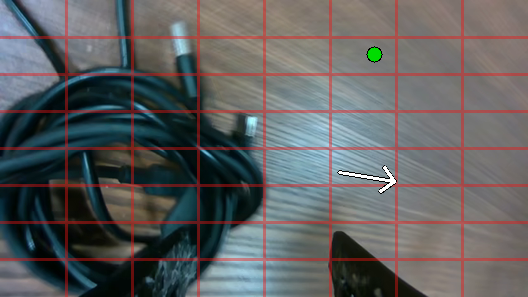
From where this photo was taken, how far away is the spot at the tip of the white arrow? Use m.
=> 0.192
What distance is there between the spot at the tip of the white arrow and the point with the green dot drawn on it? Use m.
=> 0.091
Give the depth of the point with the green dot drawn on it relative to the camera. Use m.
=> 0.155
